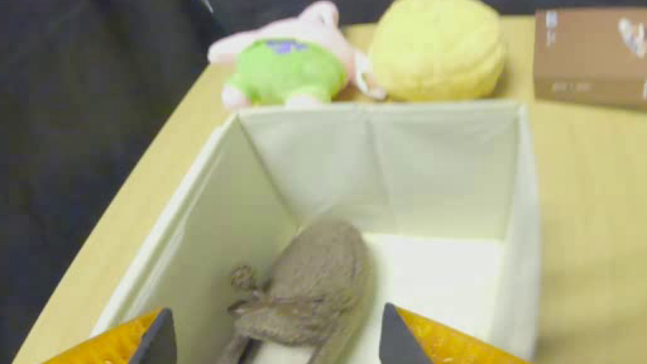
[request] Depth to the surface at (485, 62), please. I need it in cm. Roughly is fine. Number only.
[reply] 39
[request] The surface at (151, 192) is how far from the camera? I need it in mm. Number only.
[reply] 504
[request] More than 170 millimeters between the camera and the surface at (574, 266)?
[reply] Yes.
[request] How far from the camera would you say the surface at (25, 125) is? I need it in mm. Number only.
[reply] 485
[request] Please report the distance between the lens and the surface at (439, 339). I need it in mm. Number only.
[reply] 119
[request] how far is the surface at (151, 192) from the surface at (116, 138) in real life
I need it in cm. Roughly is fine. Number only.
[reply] 22
